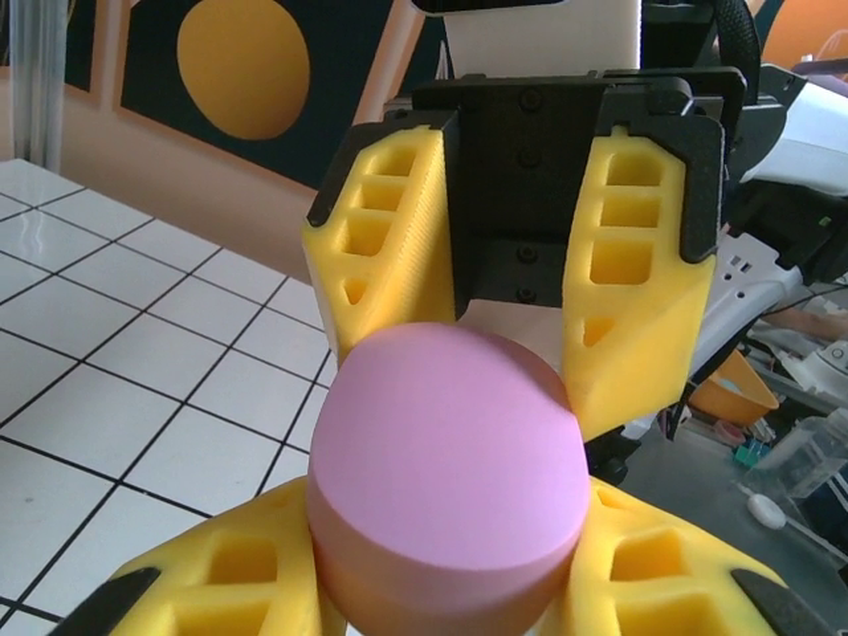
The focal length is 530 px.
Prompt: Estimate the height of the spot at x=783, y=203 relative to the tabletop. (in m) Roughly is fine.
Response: Its height is 0.37 metres.

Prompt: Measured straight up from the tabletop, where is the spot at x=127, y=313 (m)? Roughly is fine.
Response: Its height is 0.00 metres.

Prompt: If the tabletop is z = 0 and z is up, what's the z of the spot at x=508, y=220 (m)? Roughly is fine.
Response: It's 0.34 metres up.

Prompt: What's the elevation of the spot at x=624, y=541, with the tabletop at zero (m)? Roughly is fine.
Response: Its height is 0.34 metres.

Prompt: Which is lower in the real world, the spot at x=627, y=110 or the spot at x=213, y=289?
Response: The spot at x=213, y=289 is lower.

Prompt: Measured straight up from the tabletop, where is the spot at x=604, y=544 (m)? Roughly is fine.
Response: Its height is 0.34 metres.

